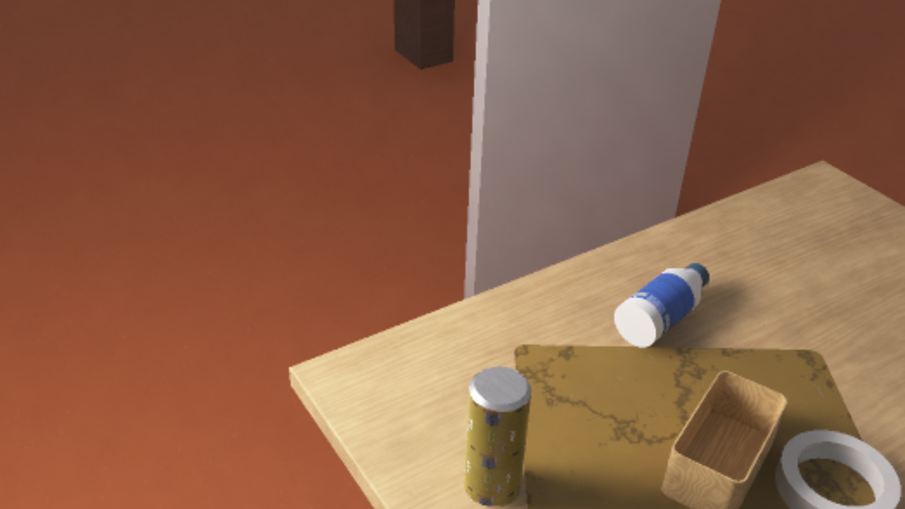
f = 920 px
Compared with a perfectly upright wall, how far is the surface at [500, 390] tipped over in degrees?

90

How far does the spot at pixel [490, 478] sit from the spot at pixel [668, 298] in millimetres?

319

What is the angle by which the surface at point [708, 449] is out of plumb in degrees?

90

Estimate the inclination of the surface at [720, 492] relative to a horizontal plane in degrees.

90

